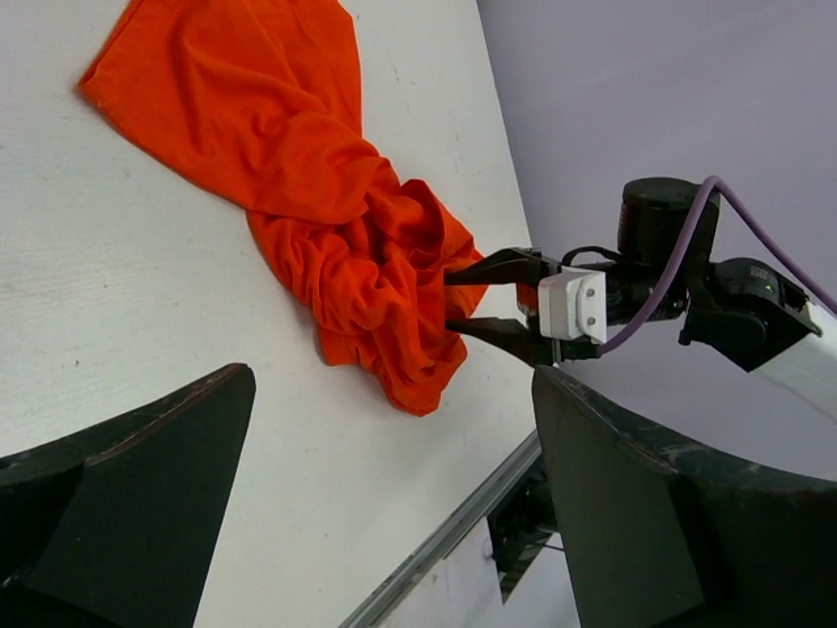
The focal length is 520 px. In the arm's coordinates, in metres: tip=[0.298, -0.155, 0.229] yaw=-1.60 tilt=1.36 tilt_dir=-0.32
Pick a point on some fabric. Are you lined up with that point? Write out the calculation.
Fabric: at (237, 90)
Where the gripper would land, going straight down: (79, 424)
Offset right in the picture ≈ 0.049 m
Offset up in the picture ≈ 0.244 m
Picture right, in the arm's axes = (cos(yaw), sin(yaw)) = (cos(-1.60), sin(-1.60)) = (-0.029, -1.000)
Picture up, in the arm's axes = (-sin(yaw), cos(yaw)) = (1.000, -0.029)
Move = offset right × picture right + offset up × picture up = 0.049 × (-0.029, -1.000) + 0.244 × (1.000, -0.029) = (0.243, -0.056) m
Goal = tip + move = (0.298, -0.155) + (0.243, -0.056) = (0.541, -0.211) m
Distance to move = √(0.243² + (-0.056)²) = 0.249 m
Lined up (within 0.02 m)? 0.249 ≥ 0.02, so no
